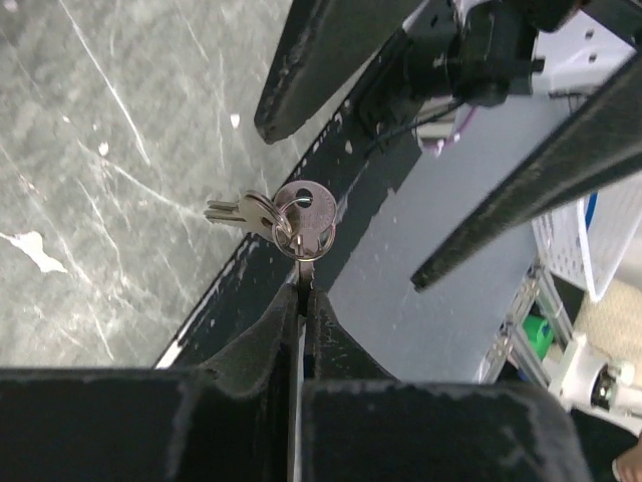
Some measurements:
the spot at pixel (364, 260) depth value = 19.3 in.
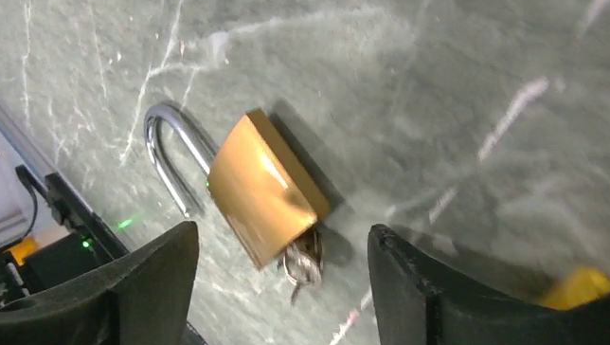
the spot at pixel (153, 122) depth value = 9.5 in.
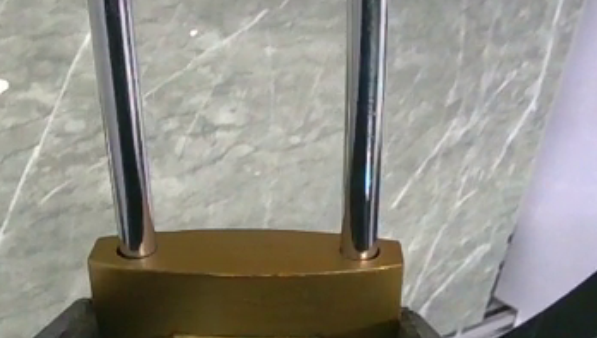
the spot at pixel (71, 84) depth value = 13.0 in.
